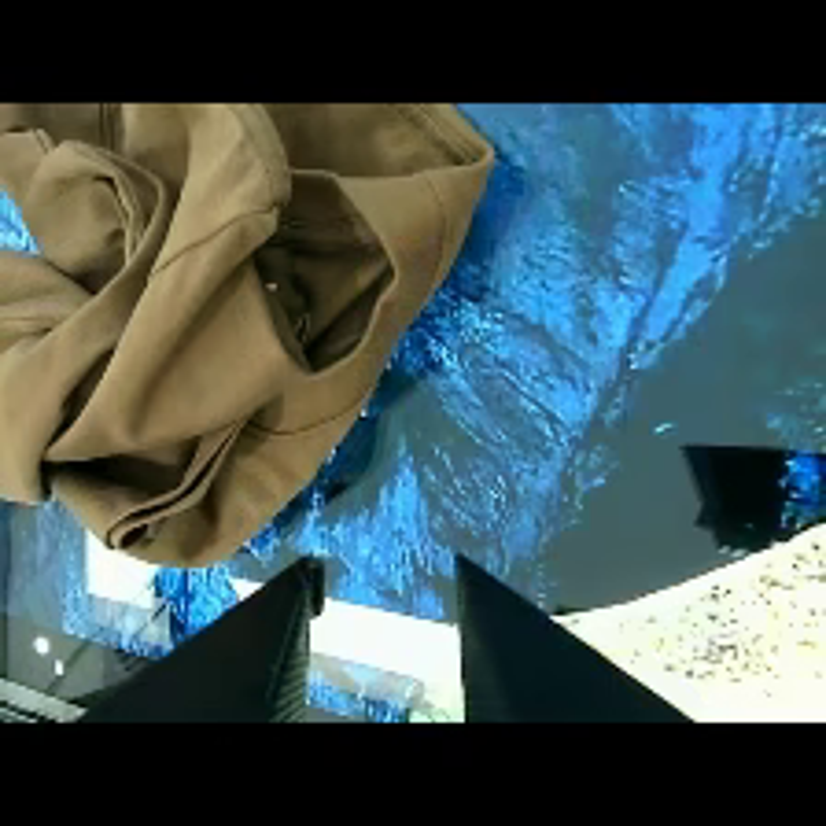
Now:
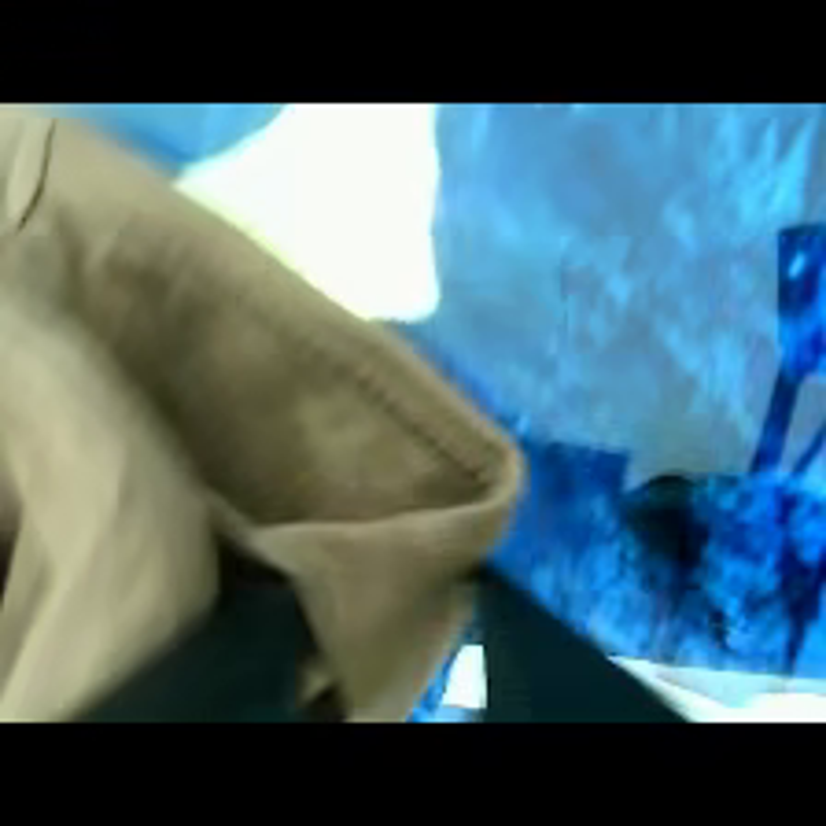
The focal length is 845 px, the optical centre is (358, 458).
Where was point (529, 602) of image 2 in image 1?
on the gripper
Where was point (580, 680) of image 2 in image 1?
on the gripper
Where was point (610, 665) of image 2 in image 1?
on the gripper
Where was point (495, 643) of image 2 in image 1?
on the gripper
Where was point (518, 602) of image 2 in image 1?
on the gripper
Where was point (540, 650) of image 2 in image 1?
on the gripper
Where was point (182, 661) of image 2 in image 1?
on the gripper
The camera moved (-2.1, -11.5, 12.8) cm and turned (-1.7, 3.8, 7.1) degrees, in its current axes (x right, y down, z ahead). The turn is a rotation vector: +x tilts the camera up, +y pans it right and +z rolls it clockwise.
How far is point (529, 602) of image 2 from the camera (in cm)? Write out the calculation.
Match in image 1: it moves with the camera, so can't triangulate
Estimated depth ≈ 13.9 cm
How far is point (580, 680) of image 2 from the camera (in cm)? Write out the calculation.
Match in image 1: it moves with the camera, so can't triangulate
Estimated depth ≈ 11.3 cm
